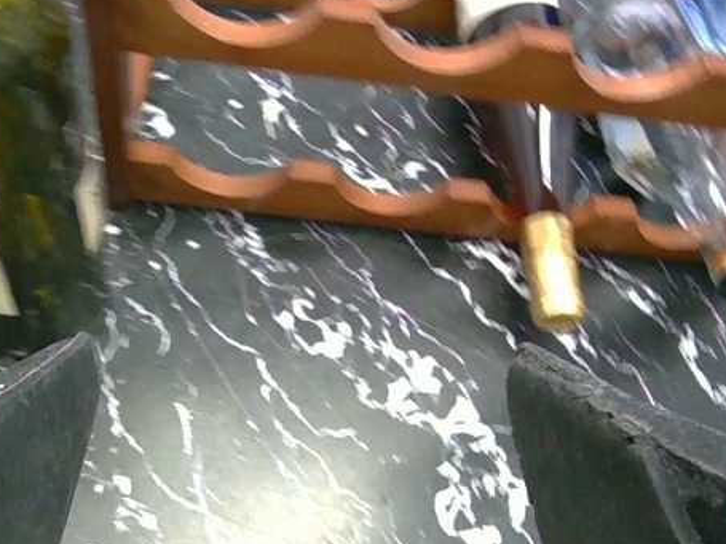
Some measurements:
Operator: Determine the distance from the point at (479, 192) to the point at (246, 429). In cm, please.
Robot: 19.7
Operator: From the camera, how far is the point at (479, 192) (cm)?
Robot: 42.3
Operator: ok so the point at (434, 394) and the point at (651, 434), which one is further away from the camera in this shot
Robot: point at (434, 394)
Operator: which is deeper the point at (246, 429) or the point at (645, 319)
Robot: point at (645, 319)
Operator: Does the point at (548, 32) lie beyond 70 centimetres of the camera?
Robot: nope
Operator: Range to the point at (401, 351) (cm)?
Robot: 39.7
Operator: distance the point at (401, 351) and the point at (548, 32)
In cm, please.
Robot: 18.3
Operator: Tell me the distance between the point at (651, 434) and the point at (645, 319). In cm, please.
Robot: 38.1
